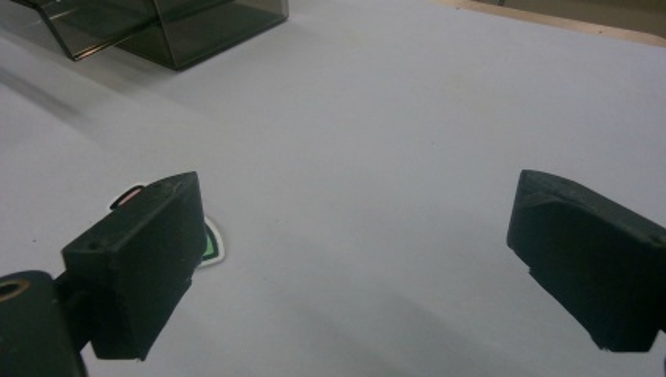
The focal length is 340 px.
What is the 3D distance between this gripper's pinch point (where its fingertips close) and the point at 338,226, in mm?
47

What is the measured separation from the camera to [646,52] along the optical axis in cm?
29.1

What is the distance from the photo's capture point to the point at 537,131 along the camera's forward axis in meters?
0.212

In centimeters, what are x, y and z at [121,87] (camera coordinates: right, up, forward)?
(-15.1, 7.3, 24.3)

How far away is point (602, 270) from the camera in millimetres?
67

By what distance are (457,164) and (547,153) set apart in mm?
57

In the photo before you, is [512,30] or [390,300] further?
[512,30]

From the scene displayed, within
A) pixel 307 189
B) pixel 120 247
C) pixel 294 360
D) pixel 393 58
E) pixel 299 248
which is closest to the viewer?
pixel 120 247

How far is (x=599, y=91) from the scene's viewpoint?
24.8 cm

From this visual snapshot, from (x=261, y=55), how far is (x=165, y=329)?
0.735ft

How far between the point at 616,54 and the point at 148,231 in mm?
377

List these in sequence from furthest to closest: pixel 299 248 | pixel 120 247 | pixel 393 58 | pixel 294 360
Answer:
pixel 393 58, pixel 299 248, pixel 294 360, pixel 120 247

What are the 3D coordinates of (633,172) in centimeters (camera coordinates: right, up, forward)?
(16.7, 0.9, 18.8)

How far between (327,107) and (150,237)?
0.572ft

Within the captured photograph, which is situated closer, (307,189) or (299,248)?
(299,248)

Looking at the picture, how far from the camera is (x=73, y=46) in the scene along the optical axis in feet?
0.636

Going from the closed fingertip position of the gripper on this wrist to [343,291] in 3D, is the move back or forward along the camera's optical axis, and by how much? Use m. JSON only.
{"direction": "forward", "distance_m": 0.023}

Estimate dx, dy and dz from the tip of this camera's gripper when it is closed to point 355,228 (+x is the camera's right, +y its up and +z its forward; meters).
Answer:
(0.002, -0.012, 0.045)

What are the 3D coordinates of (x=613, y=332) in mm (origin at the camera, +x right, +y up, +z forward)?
(54, -28, 65)

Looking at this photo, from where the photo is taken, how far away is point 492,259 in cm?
14.7

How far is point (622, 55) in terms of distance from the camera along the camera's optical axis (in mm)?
288

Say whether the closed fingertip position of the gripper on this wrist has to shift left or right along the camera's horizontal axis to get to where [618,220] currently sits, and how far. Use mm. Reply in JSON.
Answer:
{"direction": "right", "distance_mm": 46}

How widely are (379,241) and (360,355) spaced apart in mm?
50

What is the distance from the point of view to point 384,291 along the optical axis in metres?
0.135

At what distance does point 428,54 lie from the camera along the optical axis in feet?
0.935

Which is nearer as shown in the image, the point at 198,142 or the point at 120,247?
the point at 120,247

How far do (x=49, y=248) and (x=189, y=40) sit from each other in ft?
0.566
